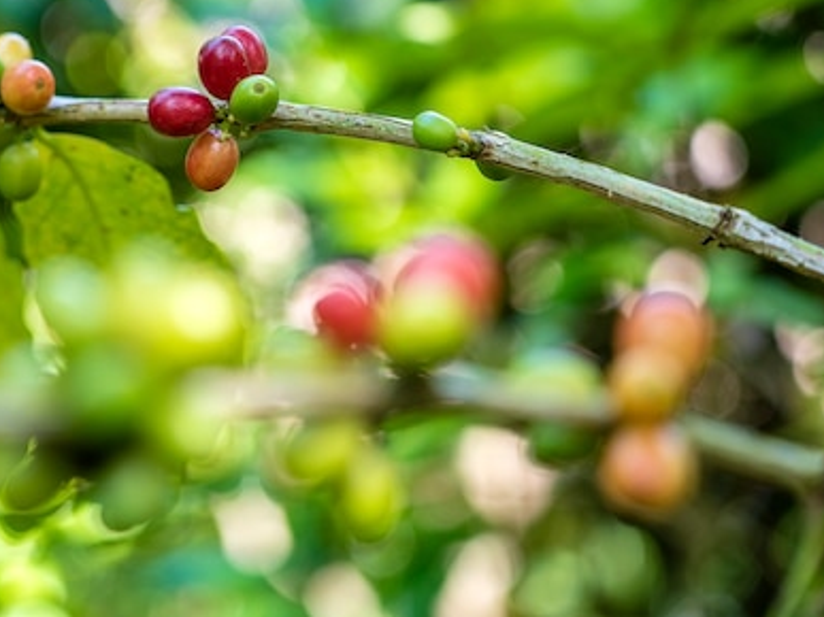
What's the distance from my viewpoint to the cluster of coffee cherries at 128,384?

32.0 cm

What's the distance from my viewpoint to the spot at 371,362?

44.1 cm

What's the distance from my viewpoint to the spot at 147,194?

44.6 cm

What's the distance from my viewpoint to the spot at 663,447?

46.3 cm

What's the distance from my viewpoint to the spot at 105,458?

32.4 cm

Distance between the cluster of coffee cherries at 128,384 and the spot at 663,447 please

18.0 cm

